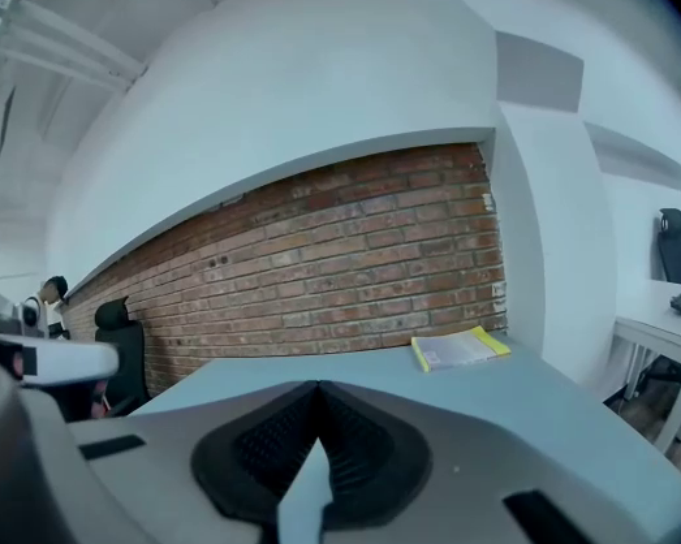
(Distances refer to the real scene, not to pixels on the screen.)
1. What is the direct line distance between the spot at pixel (163,146) and the spot at pixel (199,375)?
It comes to 105.2 cm.
2. I'd like to know the distance between the yellow-edged booklet seen at (461,349) and the spot at pixel (488,379).
~14.5 cm
3. Tell me: the yellow-edged booklet seen at (461,349) or the spot at pixel (358,352), which is nearer the camera?
It looks like the yellow-edged booklet seen at (461,349) is nearer.
4. Quick one: depth of the spot at pixel (163,146)?
Depth: 63.1 cm.
5. what depth is the spot at pixel (199,375) at
That's 61.3 cm.
6. What depth does the camera see the spot at pixel (172,298) at?
Depth: 82.0 cm.
7. What's the camera depth reading for the spot at pixel (426,375)?
46.2 cm.
